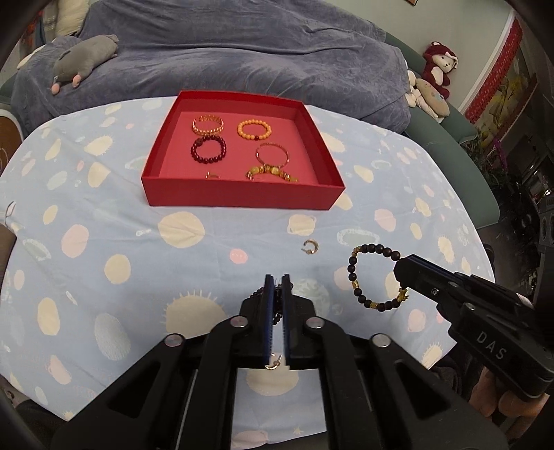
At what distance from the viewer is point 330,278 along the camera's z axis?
23.6 centimetres

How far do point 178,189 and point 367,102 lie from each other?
1065 mm

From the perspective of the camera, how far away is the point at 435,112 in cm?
123.4

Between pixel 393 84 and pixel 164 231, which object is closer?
pixel 164 231

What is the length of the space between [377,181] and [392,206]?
0.059 m

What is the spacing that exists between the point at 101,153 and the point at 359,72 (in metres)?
1.270

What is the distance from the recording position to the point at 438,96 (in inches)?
45.41

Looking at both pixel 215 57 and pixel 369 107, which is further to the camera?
pixel 369 107

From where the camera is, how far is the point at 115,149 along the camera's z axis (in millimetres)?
256

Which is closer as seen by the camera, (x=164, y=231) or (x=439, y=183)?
(x=164, y=231)

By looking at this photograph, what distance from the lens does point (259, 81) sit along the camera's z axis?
28.31 inches

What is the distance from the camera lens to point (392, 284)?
25.2cm

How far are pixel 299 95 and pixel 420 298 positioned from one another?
877mm

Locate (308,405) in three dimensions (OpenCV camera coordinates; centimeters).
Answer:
(3.0, 17.6, 15.1)

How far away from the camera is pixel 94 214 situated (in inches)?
7.59

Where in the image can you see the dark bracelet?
(375,277)

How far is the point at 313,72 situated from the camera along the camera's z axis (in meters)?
0.835

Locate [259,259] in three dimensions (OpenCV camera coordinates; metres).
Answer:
(-0.020, 0.037, 0.226)
